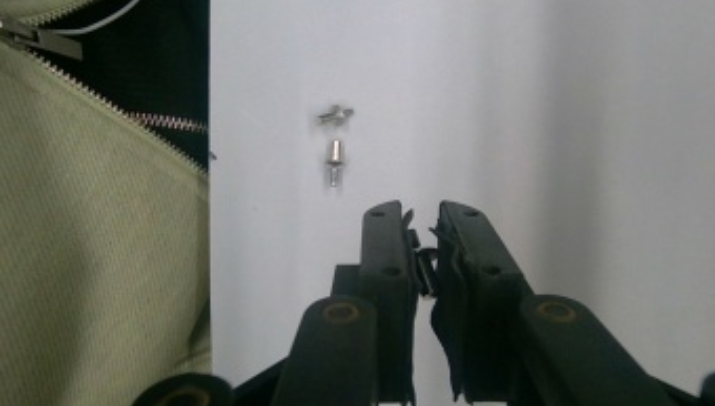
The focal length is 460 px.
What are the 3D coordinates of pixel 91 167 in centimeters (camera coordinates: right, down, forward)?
(-11.5, -1.5, 20.3)

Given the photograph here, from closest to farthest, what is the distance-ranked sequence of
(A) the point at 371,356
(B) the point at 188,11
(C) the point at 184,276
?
(A) the point at 371,356 < (C) the point at 184,276 < (B) the point at 188,11

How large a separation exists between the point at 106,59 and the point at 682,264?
277mm

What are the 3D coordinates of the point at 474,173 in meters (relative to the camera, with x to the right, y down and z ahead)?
(0.051, -0.013, 0.197)

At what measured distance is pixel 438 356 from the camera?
19.9cm

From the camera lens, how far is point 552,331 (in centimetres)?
6.5

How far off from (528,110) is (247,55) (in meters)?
0.123

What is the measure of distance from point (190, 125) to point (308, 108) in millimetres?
67

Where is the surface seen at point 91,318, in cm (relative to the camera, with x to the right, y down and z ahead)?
(-12.0, 5.2, 21.0)

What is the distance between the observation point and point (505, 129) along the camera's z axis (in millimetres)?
196

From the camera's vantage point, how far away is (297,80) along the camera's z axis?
19.6 cm

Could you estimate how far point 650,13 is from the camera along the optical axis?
7.67 inches

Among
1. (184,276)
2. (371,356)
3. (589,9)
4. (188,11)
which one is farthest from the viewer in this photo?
(188,11)

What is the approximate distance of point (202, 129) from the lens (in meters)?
0.228

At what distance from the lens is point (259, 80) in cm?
19.6

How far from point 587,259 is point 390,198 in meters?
0.092

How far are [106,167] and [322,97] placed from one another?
0.100m

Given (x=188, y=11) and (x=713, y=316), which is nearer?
(x=713, y=316)

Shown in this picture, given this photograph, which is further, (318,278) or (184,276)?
(184,276)

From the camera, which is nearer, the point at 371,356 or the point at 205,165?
the point at 371,356

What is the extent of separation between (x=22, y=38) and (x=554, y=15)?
0.217 metres

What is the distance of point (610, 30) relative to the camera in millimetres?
195

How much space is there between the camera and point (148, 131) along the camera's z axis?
212 millimetres
